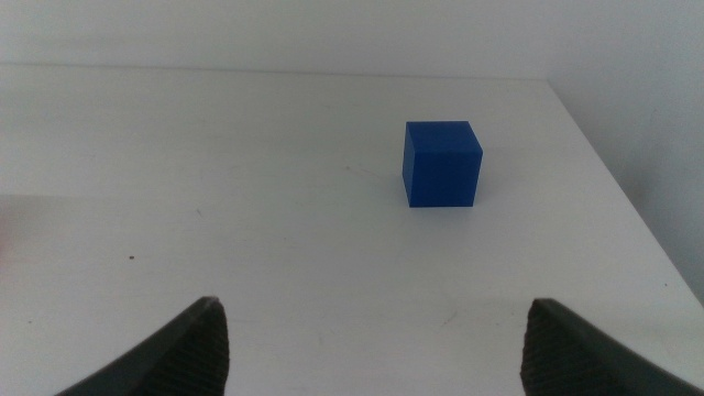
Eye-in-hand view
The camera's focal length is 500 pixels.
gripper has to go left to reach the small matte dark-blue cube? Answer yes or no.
No.
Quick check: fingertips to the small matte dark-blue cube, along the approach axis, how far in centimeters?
26.0 centimetres.
